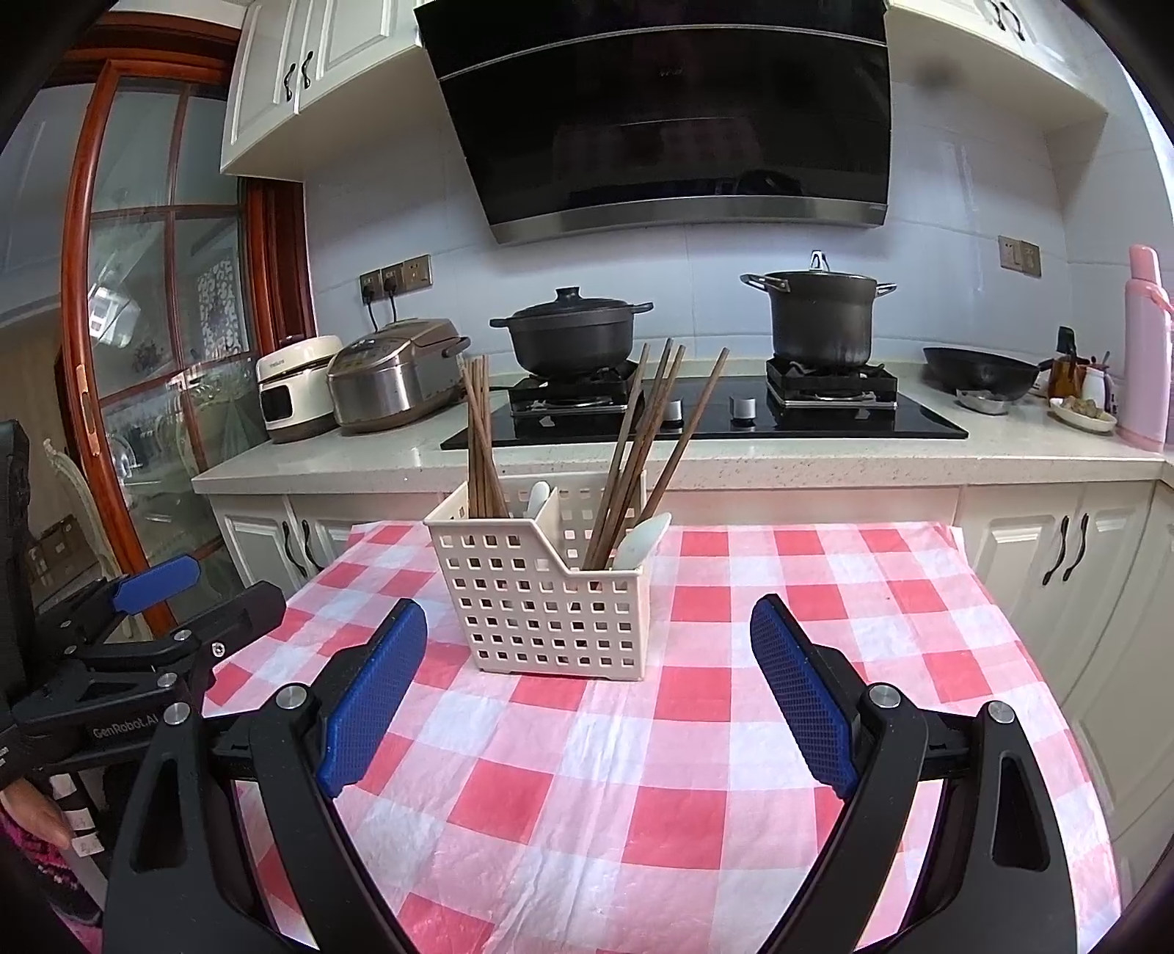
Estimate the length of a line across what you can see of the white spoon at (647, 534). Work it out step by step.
True span ≈ 4.9 cm
Edge pixels: (617, 570), (665, 513)
Span in the image = √((665 − 617)² + (570 − 513)²) = 75 px
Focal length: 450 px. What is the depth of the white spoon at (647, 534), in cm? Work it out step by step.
Distance = focal length × true span ÷ span in the image = 450 × 4.9 ÷ 75 = 29.4 cm
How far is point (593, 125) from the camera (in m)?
0.689
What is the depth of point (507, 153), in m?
0.751
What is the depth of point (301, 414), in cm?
92.1
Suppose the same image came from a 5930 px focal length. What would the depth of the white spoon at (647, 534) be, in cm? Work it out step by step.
Distance = focal length × true span ÷ span in the image = 5930 × 4.9 ÷ 75 = 387.4 cm
